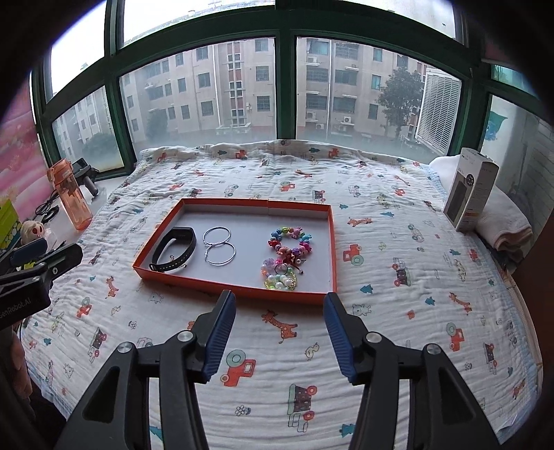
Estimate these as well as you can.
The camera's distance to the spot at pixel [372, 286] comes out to 28 cm.
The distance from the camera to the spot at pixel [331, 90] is 50 cm.
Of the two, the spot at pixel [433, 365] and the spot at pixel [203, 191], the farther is the spot at pixel [203, 191].
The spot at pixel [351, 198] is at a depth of 45 cm.
